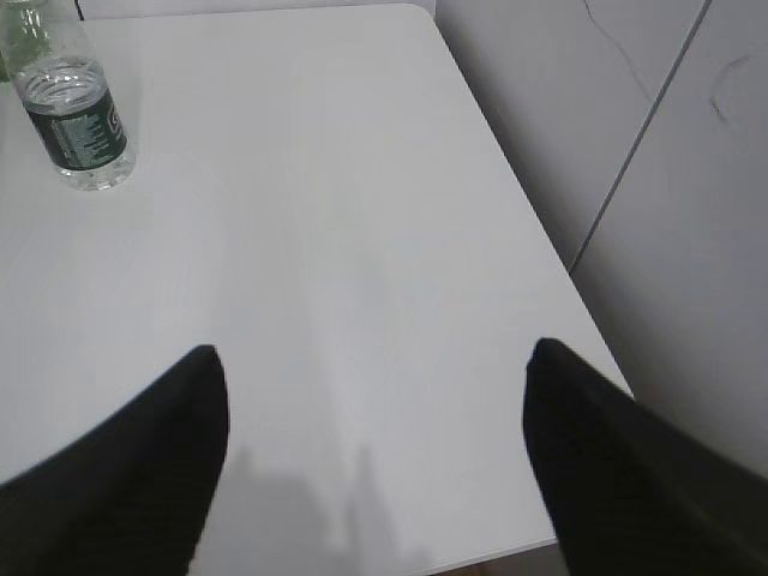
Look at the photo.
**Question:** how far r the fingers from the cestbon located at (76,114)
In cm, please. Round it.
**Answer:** 38

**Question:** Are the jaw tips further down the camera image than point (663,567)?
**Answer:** no

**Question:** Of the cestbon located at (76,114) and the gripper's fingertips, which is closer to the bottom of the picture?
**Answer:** the gripper's fingertips

